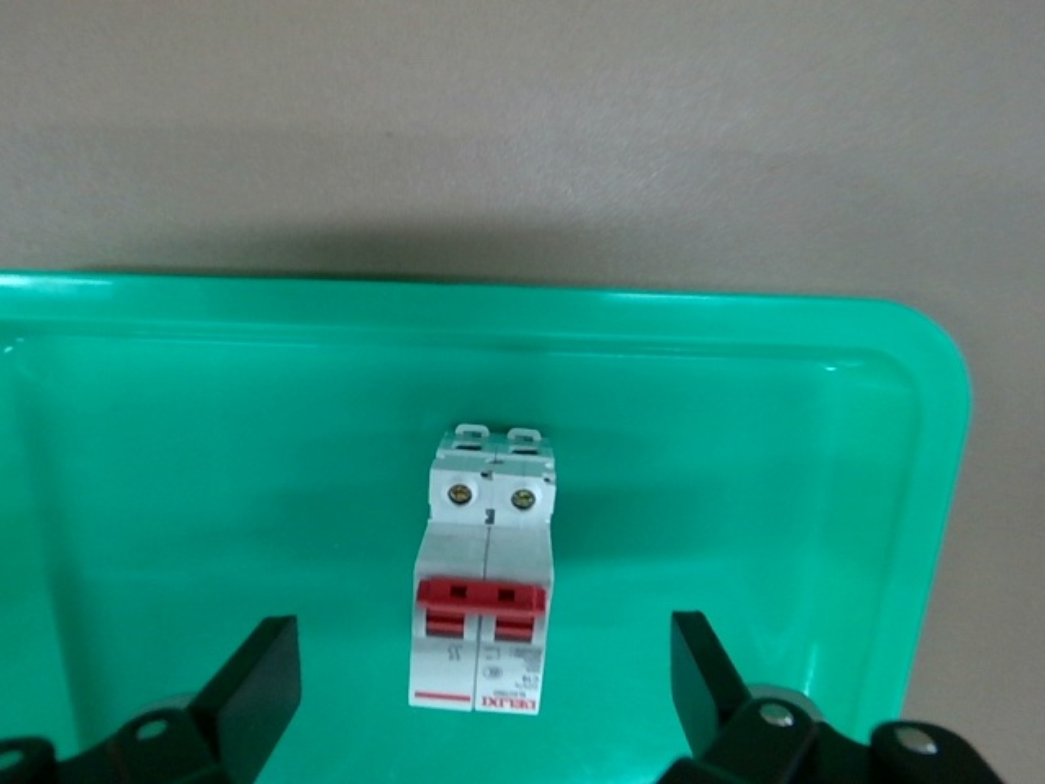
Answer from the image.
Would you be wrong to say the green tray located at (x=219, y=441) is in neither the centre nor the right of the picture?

no

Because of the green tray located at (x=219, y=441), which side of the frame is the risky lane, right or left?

left

